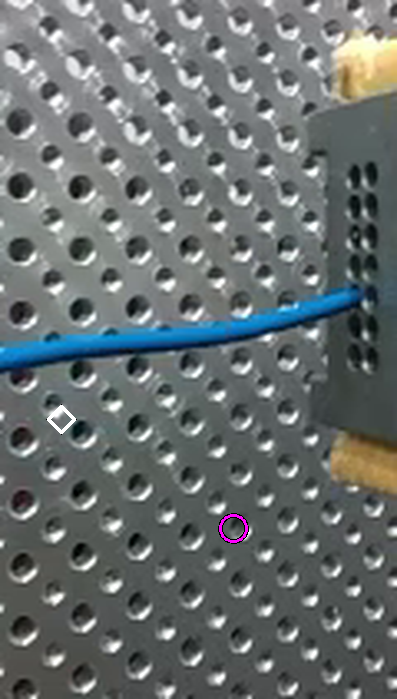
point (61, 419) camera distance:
13 inches
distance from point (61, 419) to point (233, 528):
3 inches
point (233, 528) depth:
14 inches
